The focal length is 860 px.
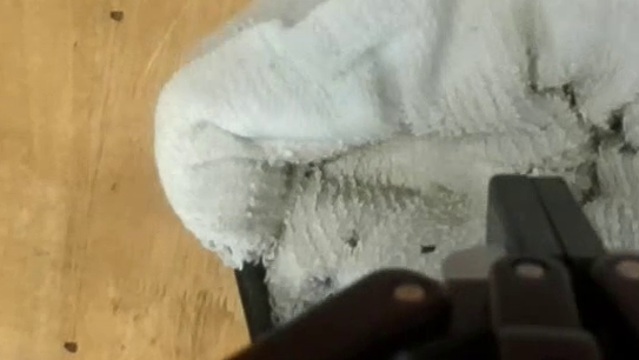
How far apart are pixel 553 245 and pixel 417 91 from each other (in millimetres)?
69

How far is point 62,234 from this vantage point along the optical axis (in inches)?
16.07

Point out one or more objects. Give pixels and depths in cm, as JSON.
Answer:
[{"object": "wooden table", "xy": [4, 38], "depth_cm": 40.4}]

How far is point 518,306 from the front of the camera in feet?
0.383

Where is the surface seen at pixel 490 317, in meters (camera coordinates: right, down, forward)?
(0.023, 0.018, 0.116)

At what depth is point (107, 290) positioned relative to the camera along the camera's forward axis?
0.407 meters

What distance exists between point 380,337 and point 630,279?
0.039 meters

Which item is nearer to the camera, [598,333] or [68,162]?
[598,333]

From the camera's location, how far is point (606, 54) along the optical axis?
186 mm

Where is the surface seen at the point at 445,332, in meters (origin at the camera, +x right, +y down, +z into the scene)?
(0.018, 0.021, 0.121)

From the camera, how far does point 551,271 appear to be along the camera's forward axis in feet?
0.413

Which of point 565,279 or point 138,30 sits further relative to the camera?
point 138,30

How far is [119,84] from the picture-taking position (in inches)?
15.57

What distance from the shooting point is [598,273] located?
0.412 ft

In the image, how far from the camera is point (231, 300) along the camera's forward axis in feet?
1.297

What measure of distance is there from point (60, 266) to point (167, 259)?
0.052 metres

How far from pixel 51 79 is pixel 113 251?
0.084m

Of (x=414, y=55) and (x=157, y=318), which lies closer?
(x=414, y=55)
